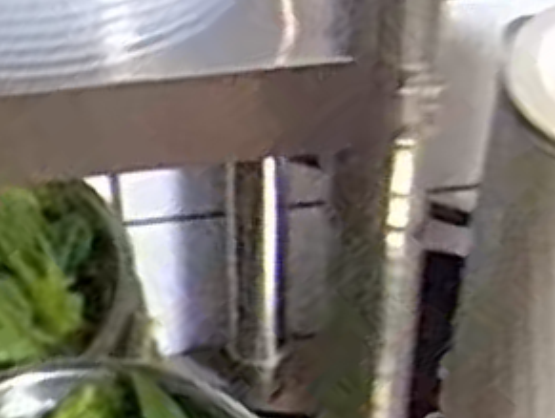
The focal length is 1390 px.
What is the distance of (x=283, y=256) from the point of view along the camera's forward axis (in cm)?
83.7

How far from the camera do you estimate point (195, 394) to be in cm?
67.8

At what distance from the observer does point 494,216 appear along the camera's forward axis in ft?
2.198

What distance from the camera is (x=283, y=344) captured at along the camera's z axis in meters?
0.886

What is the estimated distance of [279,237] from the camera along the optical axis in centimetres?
83.0

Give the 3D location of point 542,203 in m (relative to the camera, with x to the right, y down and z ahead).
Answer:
(0.125, -0.003, 0.648)

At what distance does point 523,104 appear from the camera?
640 mm

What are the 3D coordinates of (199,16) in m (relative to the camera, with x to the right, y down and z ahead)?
(-0.026, -0.064, 0.472)

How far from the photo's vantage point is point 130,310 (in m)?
0.775

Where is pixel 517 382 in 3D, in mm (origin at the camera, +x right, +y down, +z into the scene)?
(128, 93, 733)

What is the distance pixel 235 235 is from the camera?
2.795 feet

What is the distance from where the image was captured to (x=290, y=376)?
899 mm
